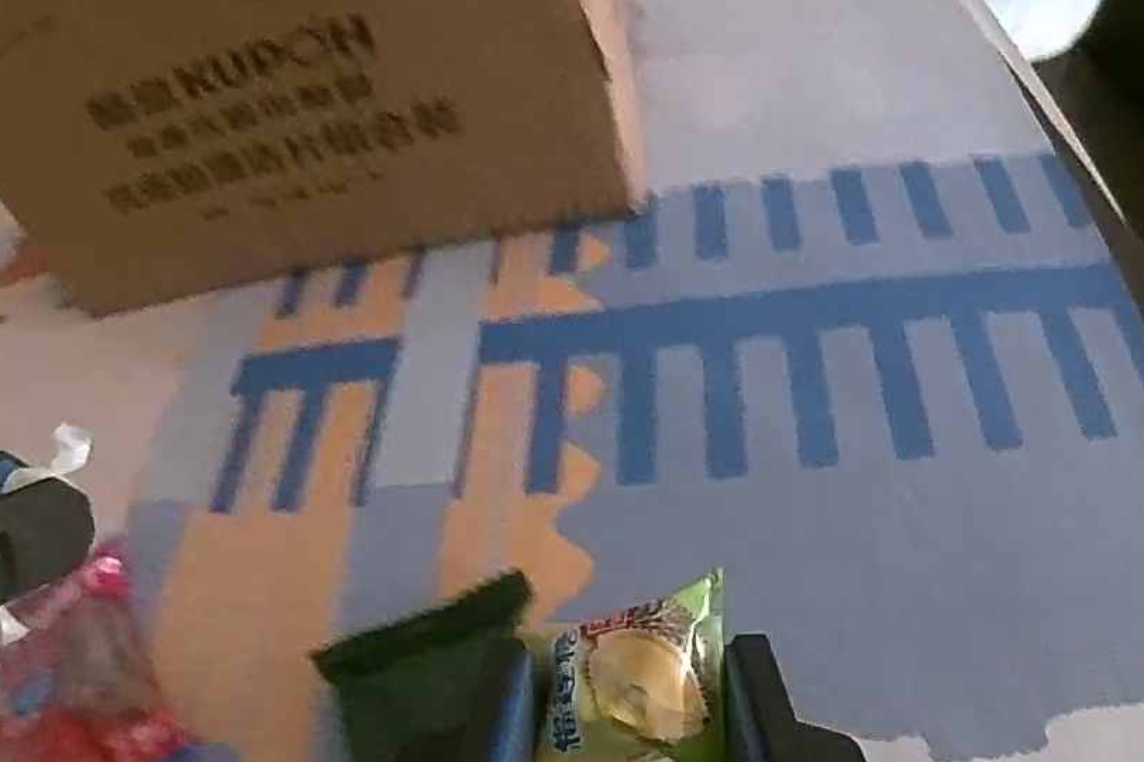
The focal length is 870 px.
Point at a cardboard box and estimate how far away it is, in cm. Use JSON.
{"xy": [334, 20], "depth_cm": 20.7}
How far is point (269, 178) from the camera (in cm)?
25.3
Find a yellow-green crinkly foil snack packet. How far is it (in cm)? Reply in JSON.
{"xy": [640, 675], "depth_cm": 10.4}
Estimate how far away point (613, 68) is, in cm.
23.8
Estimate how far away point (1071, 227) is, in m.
0.237
